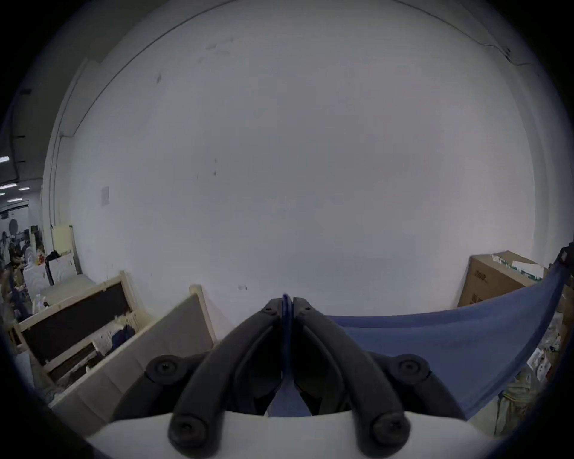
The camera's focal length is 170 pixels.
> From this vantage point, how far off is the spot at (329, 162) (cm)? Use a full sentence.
The z-distance from the camera to the spot at (329, 162) is 62.1 cm.
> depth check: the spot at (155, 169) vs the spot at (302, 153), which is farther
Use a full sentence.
Of the spot at (155, 169) and the spot at (302, 153), the one with the larger depth is the spot at (155, 169).
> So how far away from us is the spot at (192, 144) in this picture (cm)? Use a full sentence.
The z-distance from the camera to the spot at (192, 144) is 69.7 cm.
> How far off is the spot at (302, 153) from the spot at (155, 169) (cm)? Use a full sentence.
Measured point to point, the spot at (155, 169) and the spot at (302, 153) are 83.9 cm apart.
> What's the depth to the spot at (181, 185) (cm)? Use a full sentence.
Seen from the camera, the spot at (181, 185) lies at a depth of 74.3 cm.
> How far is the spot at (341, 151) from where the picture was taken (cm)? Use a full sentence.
The spot at (341, 151) appears at a camera distance of 60.5 cm.
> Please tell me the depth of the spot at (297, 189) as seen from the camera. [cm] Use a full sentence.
From the lens, the spot at (297, 189) is about 66.0 cm away.
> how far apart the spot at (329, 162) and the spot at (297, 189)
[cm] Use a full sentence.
The spot at (297, 189) lies at a distance from the spot at (329, 162) of about 16.5 cm.
